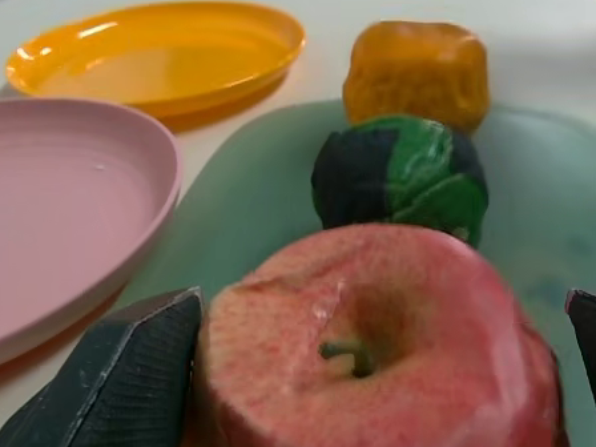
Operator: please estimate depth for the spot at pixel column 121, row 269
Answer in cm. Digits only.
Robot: 19.0
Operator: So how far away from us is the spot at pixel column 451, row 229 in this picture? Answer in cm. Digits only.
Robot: 16.1
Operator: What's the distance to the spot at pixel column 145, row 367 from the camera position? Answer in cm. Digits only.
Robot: 7.6
